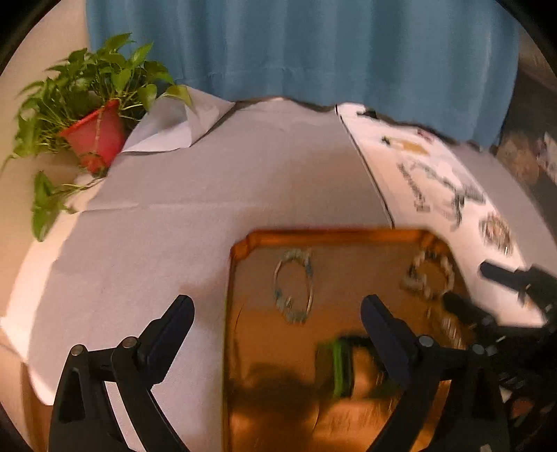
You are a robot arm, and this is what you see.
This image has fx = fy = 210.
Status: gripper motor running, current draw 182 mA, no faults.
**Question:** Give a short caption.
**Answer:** Robot gripper above a tray of small items

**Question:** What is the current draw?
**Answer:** 182 mA

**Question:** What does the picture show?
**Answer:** Black gripper fingers are over a glossy orange-brown tray holding a few small items, on a pale surface with a potted plant and blue curtains behind.

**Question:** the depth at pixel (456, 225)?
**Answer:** 243 mm from the camera.

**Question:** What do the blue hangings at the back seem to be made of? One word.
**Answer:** Fabric

